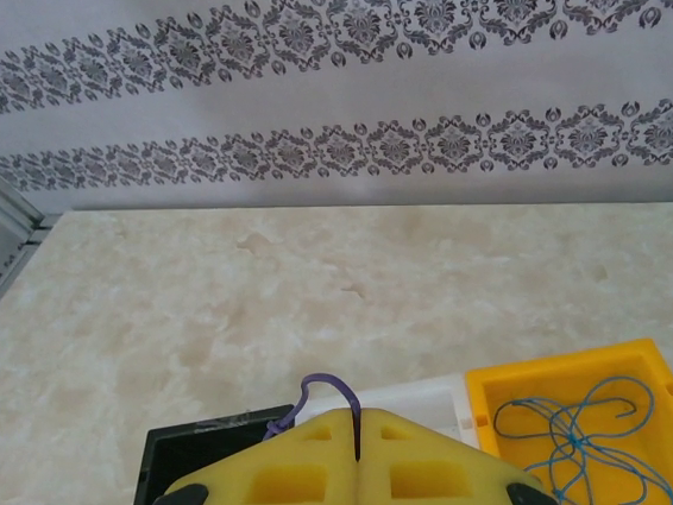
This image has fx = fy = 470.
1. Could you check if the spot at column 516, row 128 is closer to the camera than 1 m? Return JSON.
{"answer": true}
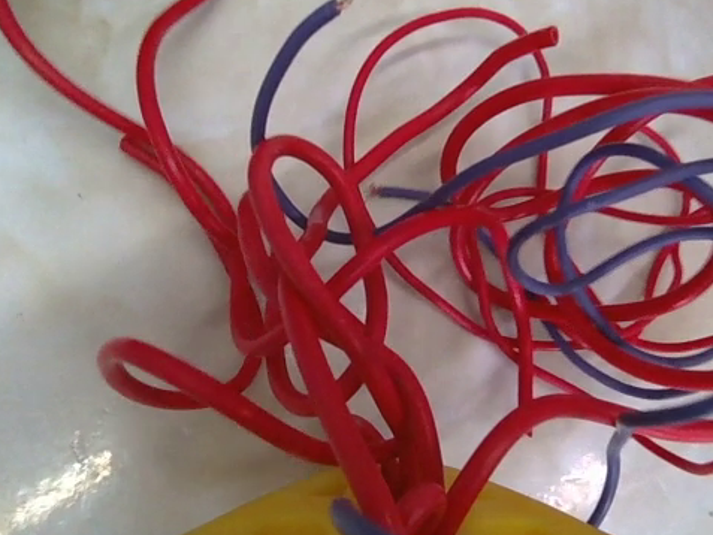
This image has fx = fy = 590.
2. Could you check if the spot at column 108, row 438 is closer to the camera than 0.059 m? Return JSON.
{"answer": false}
